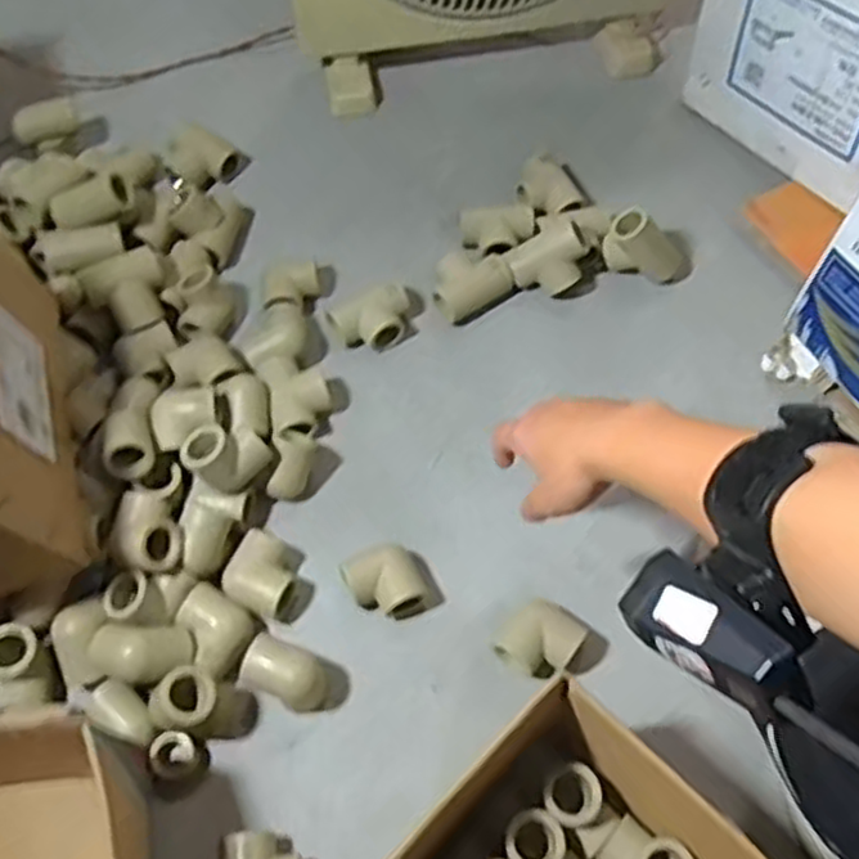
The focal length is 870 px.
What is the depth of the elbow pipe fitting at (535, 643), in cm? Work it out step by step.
Opposite edges: (561, 606), (518, 672)
Physical size ≈ 5.4 cm
Size in the image = sqrt((561 - 518)^2 + (672 - 606)^2) = 79 px
Distance = focal length * physical size / size in the image = 870 * 5.4 / 79 = 59.5 cm
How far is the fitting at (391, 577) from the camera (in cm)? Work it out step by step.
Opposite edges: (371, 548), (401, 617)
Physical size ≈ 5.2 cm
Size in the image = sqrt((401 - 371)^2 + (617 - 548)^2) = 75 px
Distance = focal length * physical size / size in the image = 870 * 5.2 / 75 = 60.3 cm
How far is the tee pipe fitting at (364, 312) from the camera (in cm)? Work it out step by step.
Opposite edges: (326, 316), (410, 316)
Physical size ≈ 6.9 cm
Size in the image = 410 - 326 = 84 px
Distance = focal length * physical size / size in the image = 870 * 6.9 / 84 = 71.5 cm
